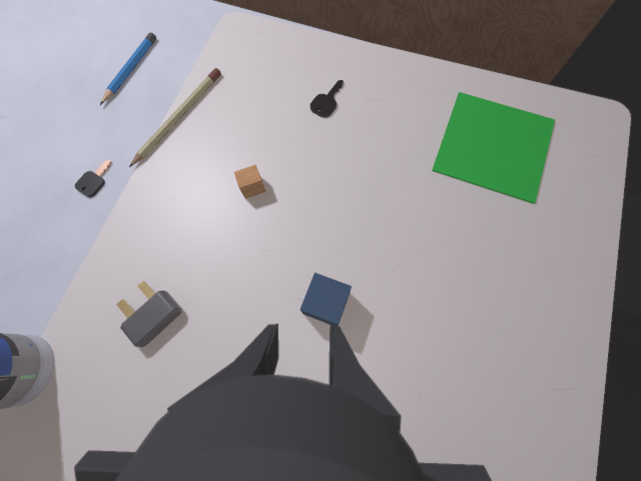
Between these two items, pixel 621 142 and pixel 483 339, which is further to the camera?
pixel 621 142

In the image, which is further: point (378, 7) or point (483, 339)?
point (378, 7)

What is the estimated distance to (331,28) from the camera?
66.5 centimetres

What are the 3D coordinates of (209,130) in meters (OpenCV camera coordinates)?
(-0.113, -0.112, 0.359)

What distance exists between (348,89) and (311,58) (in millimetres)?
57

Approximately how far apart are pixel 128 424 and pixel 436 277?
276 millimetres

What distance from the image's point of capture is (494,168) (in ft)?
1.09

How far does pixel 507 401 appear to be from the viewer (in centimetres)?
27.3

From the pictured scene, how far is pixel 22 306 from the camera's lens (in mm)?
310

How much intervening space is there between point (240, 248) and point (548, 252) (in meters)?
0.27

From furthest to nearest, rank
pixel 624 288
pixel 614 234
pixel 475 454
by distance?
pixel 624 288 → pixel 614 234 → pixel 475 454

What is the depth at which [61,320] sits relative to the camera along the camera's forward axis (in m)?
0.30

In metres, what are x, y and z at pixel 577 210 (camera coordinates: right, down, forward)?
(0.233, -0.027, 0.319)

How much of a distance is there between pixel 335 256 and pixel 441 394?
0.457 feet

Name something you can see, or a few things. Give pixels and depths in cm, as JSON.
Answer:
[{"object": "cube", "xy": [326, 300], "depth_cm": 27.1}, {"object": "pencil", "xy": [175, 116], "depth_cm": 35.7}, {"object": "plug", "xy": [148, 316], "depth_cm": 28.7}, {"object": "tile", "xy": [495, 146], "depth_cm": 34.0}, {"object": "key", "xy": [326, 101], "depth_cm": 36.2}, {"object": "block", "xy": [249, 181], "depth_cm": 31.4}]

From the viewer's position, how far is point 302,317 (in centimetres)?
29.8

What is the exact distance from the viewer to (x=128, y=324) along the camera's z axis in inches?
11.24

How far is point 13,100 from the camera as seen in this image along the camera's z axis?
381 mm
